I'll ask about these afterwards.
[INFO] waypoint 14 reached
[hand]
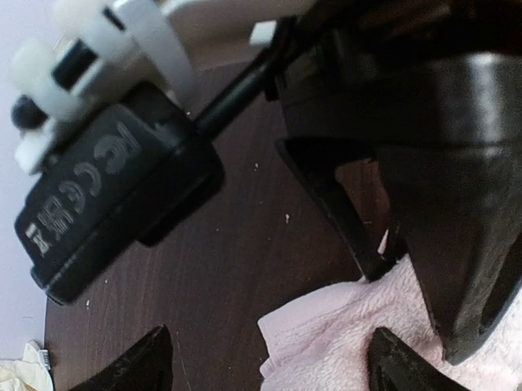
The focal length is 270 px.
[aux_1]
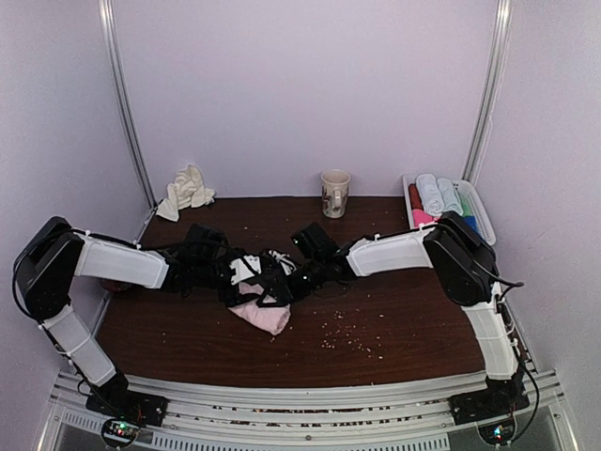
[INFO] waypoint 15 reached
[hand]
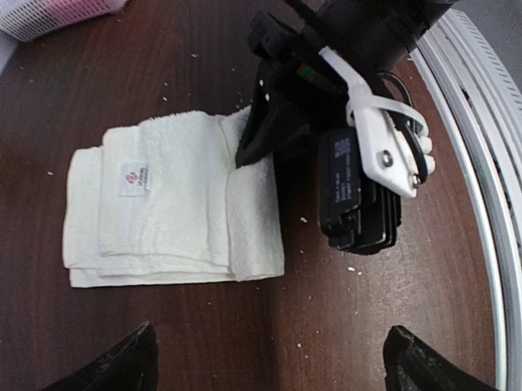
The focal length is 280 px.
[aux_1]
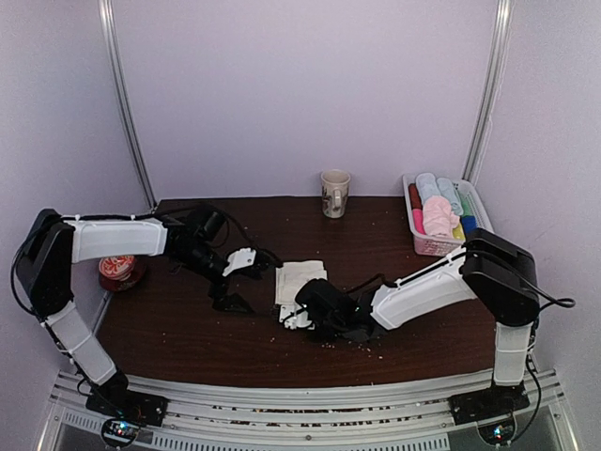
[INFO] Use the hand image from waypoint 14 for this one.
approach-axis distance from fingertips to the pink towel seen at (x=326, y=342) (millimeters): 8
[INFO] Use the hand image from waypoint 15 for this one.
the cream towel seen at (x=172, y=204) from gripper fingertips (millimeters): 136
